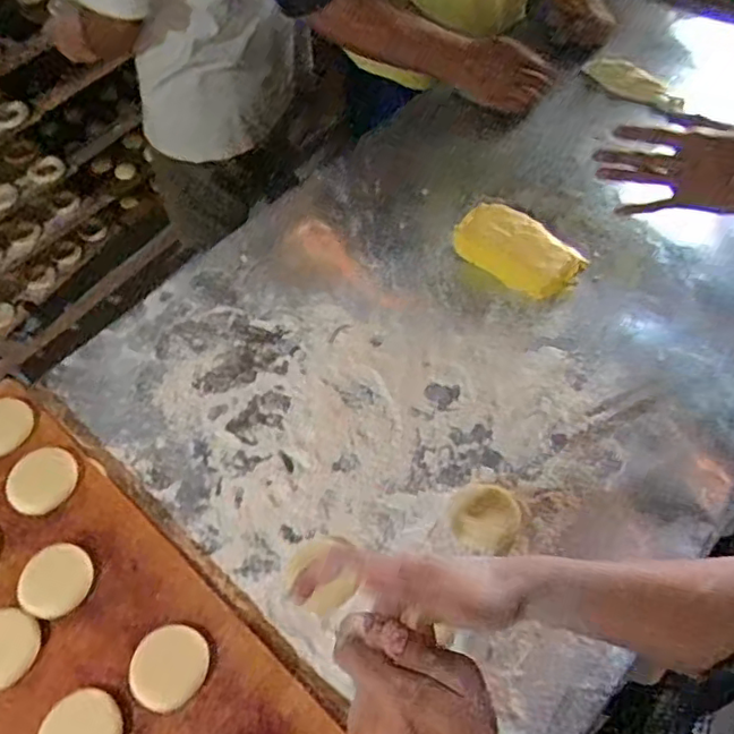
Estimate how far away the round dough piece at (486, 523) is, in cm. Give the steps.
Edge pixels: (448, 518), (523, 518)
Actual span ~ 6.9 cm
Apparent span = 523 - 448 = 75 px
Focal length ~ 670 px
Depth = focal length * actual span / apparent span = 670 * 6.9 / 75 = 61.6 cm
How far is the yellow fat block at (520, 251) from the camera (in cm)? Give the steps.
Edge pixels: (463, 217), (571, 286)
Actual span ~ 15.0 cm
Apparent span = sqrt((571 - 463)**2 + (286 - 217)**2) = 128 px
Depth = focal length * actual span / apparent span = 670 * 15.0 / 128 = 78.5 cm
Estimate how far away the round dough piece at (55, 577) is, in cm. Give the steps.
Edge pixels: (17, 581), (93, 581)
Actual span ~ 6.7 cm
Apparent span = 93 - 17 = 76 px
Depth = focal length * actual span / apparent span = 670 * 6.7 / 76 = 59.1 cm
